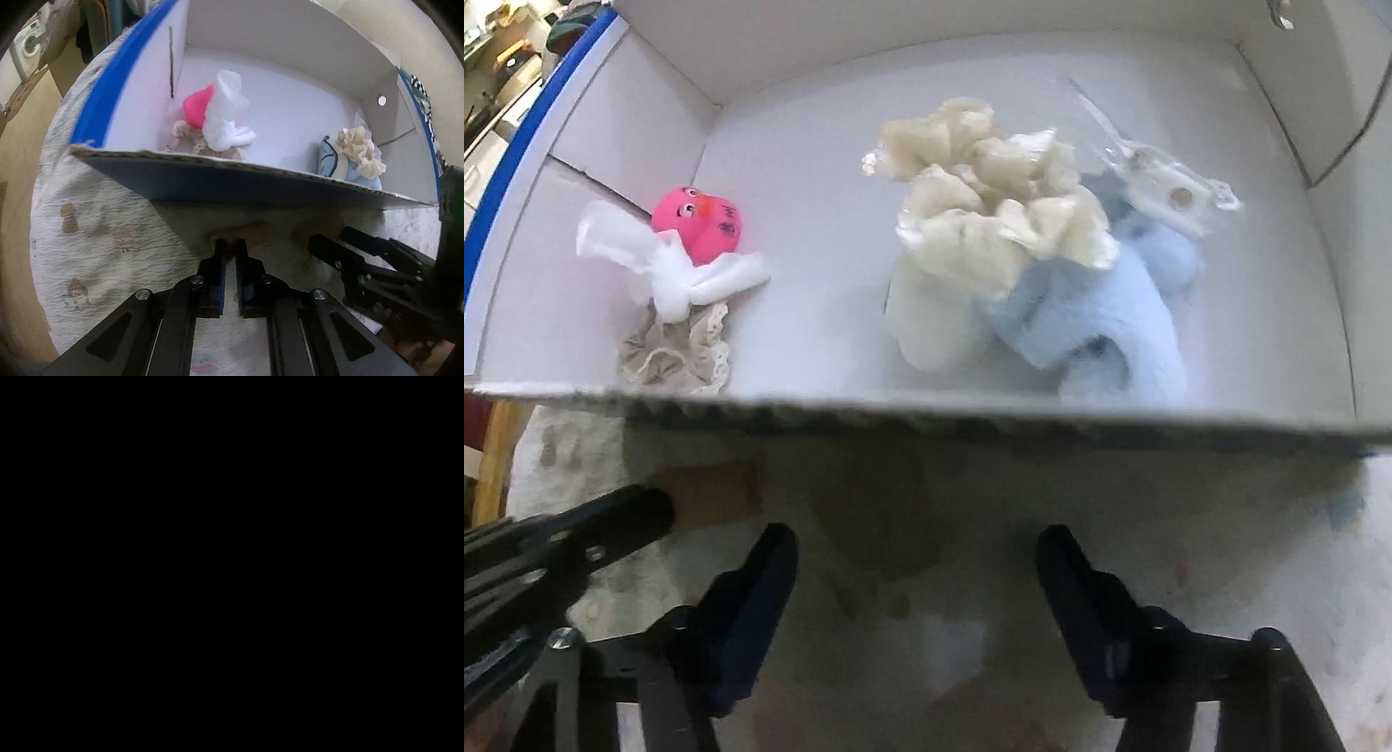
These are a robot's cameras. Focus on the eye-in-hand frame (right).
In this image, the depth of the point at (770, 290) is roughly 6.9 in.
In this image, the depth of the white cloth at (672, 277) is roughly 6.1 in.
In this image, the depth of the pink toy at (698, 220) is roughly 6.5 in.
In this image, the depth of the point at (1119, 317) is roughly 3.3 in.
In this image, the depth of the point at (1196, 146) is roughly 5.4 in.
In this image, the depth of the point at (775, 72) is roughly 8.4 in.
